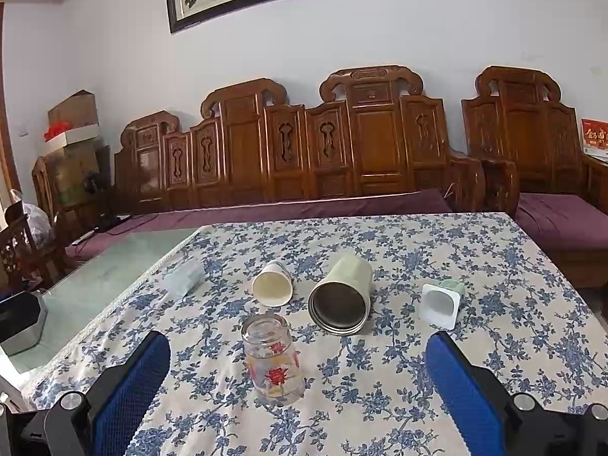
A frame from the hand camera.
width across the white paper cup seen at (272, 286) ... 2.9 in
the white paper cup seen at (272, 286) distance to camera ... 21.9 in
